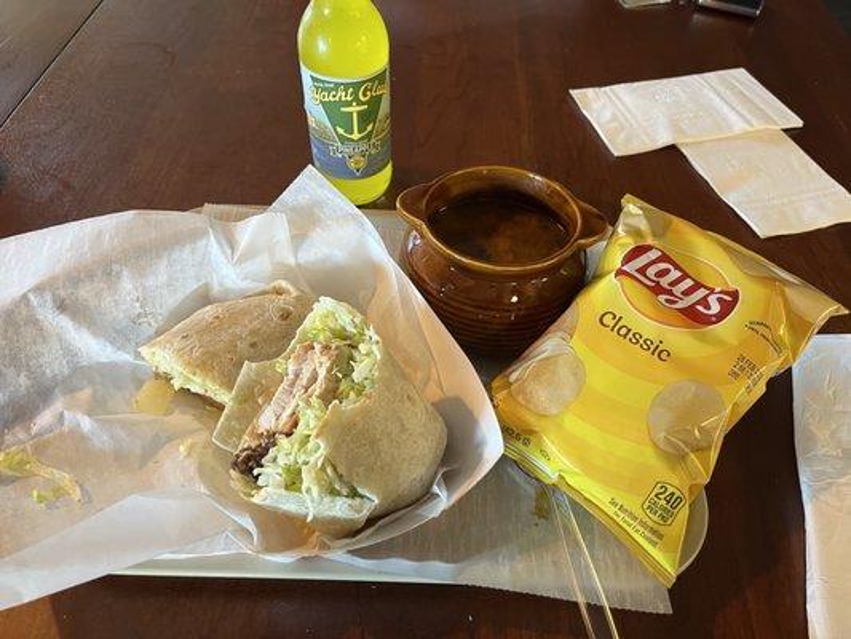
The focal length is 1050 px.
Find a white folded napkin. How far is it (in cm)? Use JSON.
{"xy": [680, 111], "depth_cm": 91.8}
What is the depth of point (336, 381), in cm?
59.9
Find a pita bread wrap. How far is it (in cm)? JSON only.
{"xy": [332, 425], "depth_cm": 56.0}
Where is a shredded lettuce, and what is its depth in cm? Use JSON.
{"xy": [352, 388], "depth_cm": 59.7}
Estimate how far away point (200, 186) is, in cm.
81.5
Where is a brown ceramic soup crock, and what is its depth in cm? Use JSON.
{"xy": [486, 283], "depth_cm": 63.7}
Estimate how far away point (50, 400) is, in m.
0.655
